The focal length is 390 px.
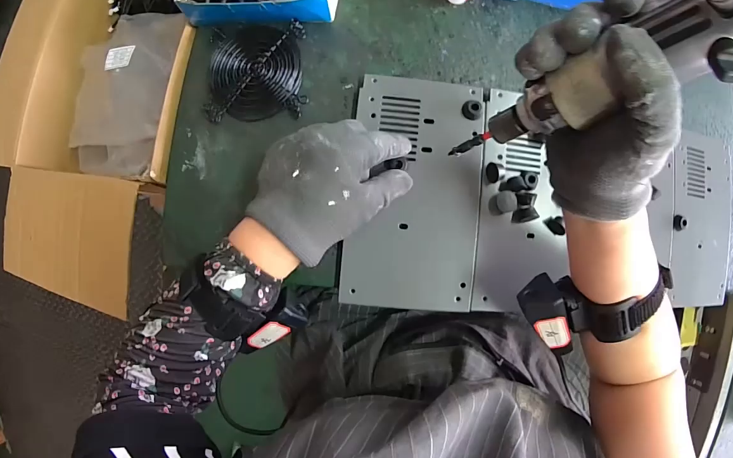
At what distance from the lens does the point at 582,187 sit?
0.185 m

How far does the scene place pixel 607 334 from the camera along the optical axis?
229 mm

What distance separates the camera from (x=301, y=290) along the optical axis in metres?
0.498

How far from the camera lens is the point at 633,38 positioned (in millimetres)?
114

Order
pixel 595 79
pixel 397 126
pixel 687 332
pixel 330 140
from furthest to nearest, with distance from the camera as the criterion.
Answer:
pixel 687 332 > pixel 397 126 > pixel 330 140 > pixel 595 79

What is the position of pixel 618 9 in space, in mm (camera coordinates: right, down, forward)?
(118, -103, 134)

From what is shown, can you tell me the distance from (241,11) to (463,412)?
0.375 meters

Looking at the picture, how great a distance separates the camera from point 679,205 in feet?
1.076

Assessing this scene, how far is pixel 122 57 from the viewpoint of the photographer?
386 millimetres

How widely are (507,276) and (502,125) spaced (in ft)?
0.520

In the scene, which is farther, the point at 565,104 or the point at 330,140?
the point at 330,140

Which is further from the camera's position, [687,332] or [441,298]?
[687,332]

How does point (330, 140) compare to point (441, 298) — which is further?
point (441, 298)

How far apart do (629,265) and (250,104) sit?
0.330 m

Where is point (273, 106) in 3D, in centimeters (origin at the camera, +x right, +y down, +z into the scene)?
(-8.7, -11.1, 33.9)

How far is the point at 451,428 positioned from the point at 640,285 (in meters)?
0.153

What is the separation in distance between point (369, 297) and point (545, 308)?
0.147 meters

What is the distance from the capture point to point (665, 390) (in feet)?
0.737

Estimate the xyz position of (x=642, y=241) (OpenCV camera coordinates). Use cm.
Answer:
(17.2, 1.0, 19.9)

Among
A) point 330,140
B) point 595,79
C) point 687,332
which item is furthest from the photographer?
point 687,332

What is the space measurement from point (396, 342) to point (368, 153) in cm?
22.2

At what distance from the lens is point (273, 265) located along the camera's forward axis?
10.60 inches

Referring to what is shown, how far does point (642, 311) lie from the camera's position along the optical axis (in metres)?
0.214
